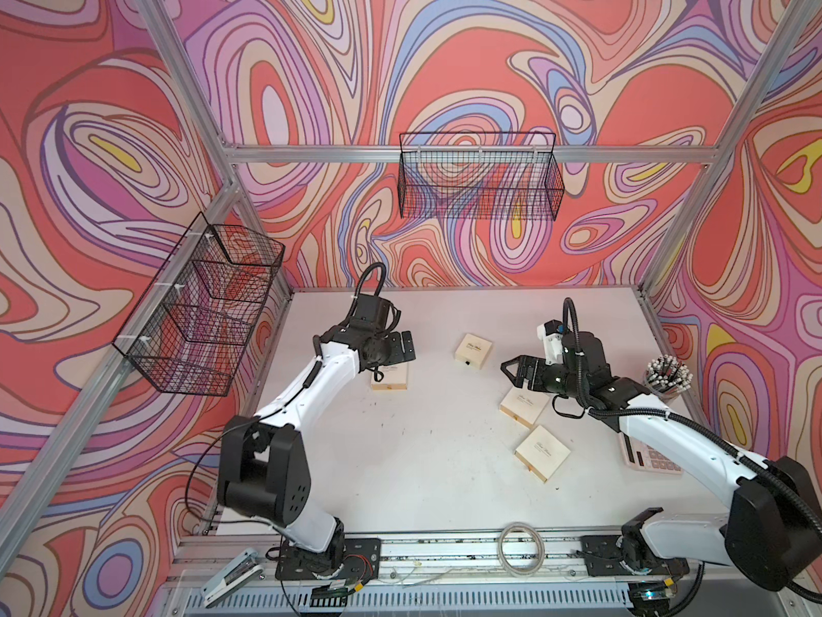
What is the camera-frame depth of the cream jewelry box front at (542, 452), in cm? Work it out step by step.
Edge pixels: (527, 437), (558, 467)
Real span ≈ 9.2 cm
Span in the image = √((558 − 527)² + (467 − 437)²) = 43 px
Focal length ≈ 380 px
Depth = focal length × real span / span in the image = 380 × 9.2 / 43 = 81.3 cm
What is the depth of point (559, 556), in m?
0.762
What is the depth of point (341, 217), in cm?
106.5
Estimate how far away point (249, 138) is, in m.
0.887
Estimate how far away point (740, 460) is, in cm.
45.7
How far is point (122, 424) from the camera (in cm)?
63.9
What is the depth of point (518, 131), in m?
0.899
